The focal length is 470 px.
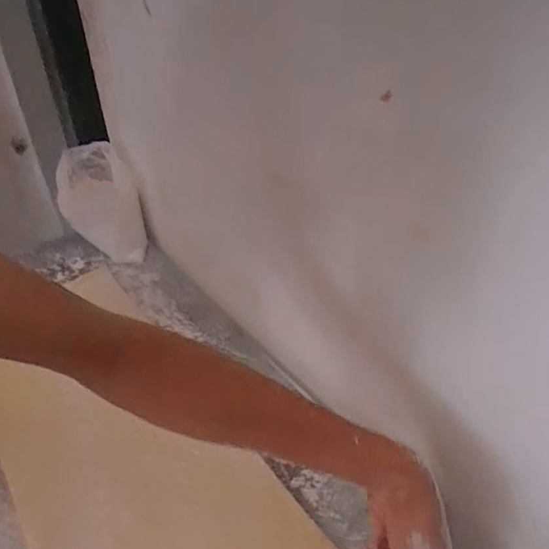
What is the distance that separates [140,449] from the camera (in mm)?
515

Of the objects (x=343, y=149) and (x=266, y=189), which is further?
(x=266, y=189)

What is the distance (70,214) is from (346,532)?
0.649 m

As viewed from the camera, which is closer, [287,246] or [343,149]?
[343,149]

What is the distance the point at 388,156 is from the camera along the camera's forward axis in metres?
0.281

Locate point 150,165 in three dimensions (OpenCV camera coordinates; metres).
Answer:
(-0.198, -0.174, 0.745)

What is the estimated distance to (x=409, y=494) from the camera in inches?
13.76

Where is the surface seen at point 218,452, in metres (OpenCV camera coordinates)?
(-0.062, 0.195, 0.513)

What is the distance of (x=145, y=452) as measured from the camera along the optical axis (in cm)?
51.2

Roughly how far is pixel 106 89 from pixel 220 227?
32.3 centimetres

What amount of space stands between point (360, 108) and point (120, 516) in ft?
1.430

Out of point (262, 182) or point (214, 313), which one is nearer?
point (262, 182)

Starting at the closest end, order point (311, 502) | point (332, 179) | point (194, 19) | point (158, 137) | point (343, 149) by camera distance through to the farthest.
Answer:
1. point (343, 149)
2. point (332, 179)
3. point (194, 19)
4. point (311, 502)
5. point (158, 137)

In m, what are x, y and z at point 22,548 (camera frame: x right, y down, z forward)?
(-0.241, 0.262, 0.449)

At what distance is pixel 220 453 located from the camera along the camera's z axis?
0.512 metres

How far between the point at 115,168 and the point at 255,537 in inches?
24.24

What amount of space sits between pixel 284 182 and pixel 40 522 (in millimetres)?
412

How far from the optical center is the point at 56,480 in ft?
1.632

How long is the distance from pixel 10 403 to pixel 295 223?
1.448 ft

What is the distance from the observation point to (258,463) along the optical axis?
50.7 cm

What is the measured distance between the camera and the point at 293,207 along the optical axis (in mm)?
447

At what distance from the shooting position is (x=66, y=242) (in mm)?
849

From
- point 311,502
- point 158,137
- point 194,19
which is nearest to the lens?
point 194,19
